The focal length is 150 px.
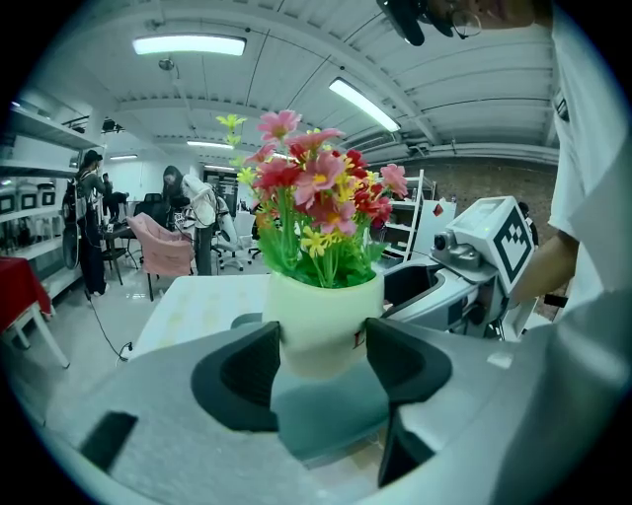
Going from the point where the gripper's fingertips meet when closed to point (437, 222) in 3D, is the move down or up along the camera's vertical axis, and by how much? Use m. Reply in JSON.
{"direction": "up", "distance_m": 0.384}

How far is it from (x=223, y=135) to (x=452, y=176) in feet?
14.600

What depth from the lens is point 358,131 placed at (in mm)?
2277

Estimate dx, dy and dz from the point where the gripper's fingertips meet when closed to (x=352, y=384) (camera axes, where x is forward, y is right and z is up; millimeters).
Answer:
(45, 35, -127)

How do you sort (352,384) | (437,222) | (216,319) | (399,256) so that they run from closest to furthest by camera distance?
(352,384) → (216,319) → (437,222) → (399,256)

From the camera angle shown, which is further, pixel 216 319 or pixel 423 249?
pixel 423 249

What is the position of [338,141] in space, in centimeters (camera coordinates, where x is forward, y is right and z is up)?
(257.7, 36.1, 210.9)

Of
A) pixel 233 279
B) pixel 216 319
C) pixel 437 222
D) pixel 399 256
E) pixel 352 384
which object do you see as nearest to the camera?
pixel 352 384

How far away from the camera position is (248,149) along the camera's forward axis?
10.142ft

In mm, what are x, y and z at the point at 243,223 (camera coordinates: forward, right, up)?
(2126, -1167, 379)

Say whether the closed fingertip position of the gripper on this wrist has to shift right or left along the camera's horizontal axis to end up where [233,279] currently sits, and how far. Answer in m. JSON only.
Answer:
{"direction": "left", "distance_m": 0.247}

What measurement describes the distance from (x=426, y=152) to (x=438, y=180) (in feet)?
1.590

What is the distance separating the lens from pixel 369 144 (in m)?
2.321

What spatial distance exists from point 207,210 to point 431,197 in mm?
2998

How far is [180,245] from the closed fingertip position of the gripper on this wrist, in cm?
158.0

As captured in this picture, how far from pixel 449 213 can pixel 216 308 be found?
89.00 inches

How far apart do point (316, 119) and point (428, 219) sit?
2378 millimetres

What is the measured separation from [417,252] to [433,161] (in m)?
1.572

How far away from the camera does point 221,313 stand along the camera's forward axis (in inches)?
9.74

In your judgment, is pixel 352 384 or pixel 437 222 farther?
pixel 437 222

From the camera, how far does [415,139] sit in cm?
180.5

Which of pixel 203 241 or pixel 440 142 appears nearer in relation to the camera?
pixel 203 241

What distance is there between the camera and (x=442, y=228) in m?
1.568

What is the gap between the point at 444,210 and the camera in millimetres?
1532

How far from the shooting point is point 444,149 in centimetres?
152.9

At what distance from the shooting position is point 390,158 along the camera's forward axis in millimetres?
2506

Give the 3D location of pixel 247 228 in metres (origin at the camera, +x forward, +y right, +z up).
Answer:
(2.098, -1.083, 0.297)
